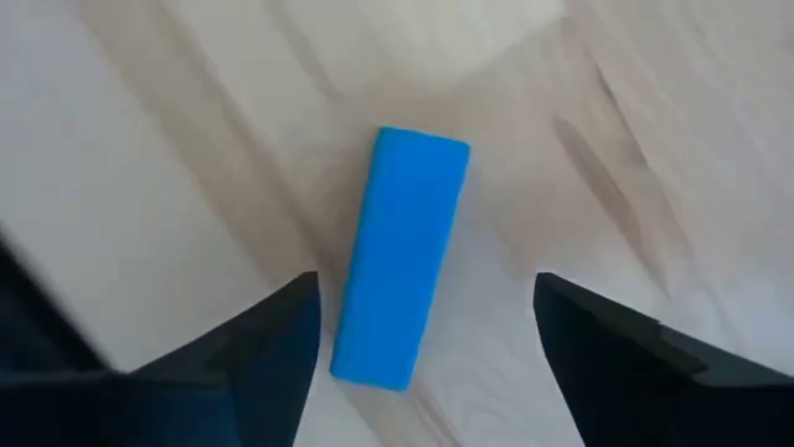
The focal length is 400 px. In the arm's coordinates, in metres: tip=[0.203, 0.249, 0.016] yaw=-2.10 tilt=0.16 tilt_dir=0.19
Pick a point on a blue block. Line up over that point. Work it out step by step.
Blue block: at (403, 253)
Spot straight below the gripper: (435, 291)
Offset right in the image ≈ -0.008 m
Offset up in the image ≈ 0.012 m
Image right, in the arm's axes = (cos(yaw), sin(yaw)) = (cos(-2.10), sin(-2.10)) = (-0.505, -0.863)
Image up, in the arm's axes = (-sin(yaw), cos(yaw)) = (0.863, -0.505)
Move = offset right · image right + offset up · image up = -0.008 · (-0.505, -0.863) + 0.012 · (0.863, -0.505) = (0.014, 0.001) m
Target = tip + move = (0.203, 0.249) + (0.014, 0.001) = (0.217, 0.250) m
Distance to move = √(0.014² + 0.001²) = 0.014 m
Lined up before the move (within 0.02 m)? 0.014 < 0.02, so yes
